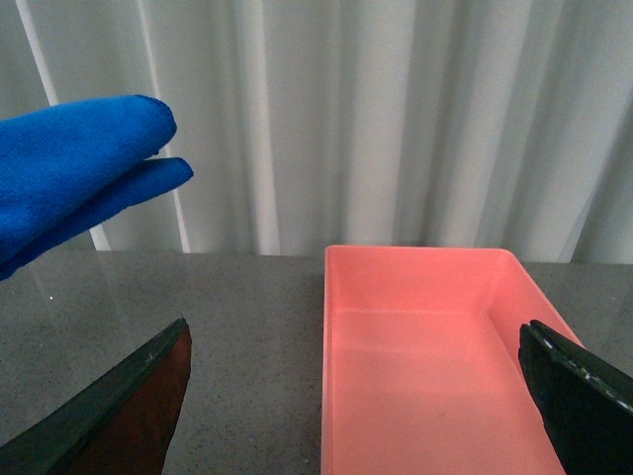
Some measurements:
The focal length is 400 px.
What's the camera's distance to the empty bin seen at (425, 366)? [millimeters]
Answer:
about 476 millimeters
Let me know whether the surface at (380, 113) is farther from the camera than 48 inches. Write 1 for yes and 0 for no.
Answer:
0
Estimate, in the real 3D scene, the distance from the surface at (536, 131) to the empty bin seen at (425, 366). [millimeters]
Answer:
about 410 millimeters
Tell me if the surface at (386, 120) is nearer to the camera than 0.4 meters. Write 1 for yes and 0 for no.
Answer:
0
